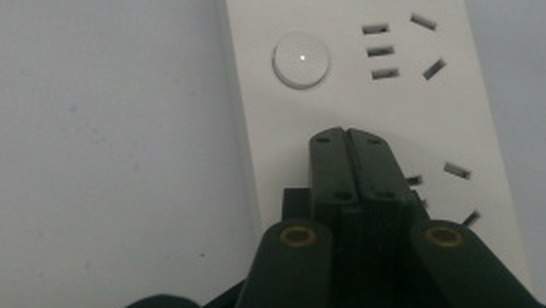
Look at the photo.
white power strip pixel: 363,49
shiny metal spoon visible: no
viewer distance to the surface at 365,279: 75 mm
